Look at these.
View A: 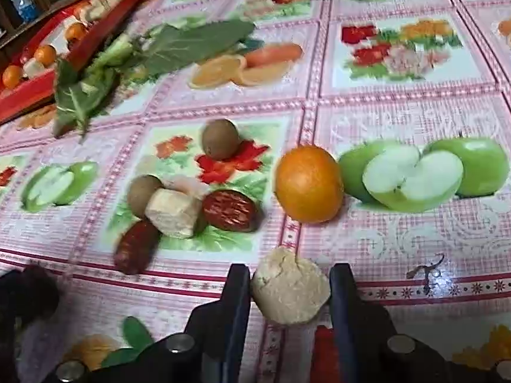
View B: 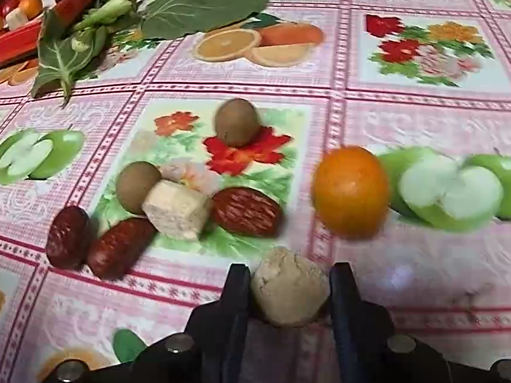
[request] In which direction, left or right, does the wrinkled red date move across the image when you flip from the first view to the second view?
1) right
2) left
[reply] 2
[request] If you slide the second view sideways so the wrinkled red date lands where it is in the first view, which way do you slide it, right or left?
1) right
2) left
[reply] 1
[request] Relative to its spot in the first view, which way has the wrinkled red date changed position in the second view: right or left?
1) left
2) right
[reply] 1
